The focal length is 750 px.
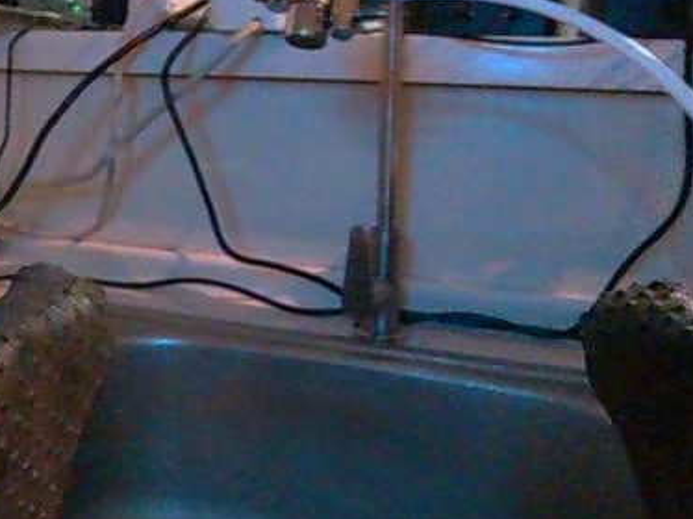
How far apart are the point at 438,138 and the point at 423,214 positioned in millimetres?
62

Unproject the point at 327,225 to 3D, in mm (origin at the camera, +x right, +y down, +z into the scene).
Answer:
(-17, -29, 617)

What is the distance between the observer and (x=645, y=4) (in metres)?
0.56

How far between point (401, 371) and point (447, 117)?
0.20 meters

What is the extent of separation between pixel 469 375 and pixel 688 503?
45.5cm

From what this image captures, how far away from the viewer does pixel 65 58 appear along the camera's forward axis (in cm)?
64.1

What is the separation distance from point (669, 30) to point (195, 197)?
1.302ft

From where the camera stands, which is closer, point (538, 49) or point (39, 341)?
point (39, 341)

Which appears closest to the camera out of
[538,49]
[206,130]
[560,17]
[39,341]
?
[39,341]

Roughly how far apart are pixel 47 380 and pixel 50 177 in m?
0.65

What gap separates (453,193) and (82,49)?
1.129 ft

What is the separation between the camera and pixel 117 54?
0.59 metres

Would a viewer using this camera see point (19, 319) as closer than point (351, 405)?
Yes

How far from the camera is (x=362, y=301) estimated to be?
55.2 cm

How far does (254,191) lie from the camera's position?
62.8cm

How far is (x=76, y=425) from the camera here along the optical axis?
86 millimetres

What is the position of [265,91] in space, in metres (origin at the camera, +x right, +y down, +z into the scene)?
(-0.066, -0.137, 0.601)

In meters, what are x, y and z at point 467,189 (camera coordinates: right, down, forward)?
(0.094, -0.054, 0.588)

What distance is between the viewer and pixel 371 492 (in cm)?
55.5

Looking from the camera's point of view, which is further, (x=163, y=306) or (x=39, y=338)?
(x=163, y=306)

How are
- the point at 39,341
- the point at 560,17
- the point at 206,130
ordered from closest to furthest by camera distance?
the point at 39,341
the point at 560,17
the point at 206,130

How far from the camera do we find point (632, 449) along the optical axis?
0.305 feet

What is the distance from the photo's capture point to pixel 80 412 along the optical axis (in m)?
0.09
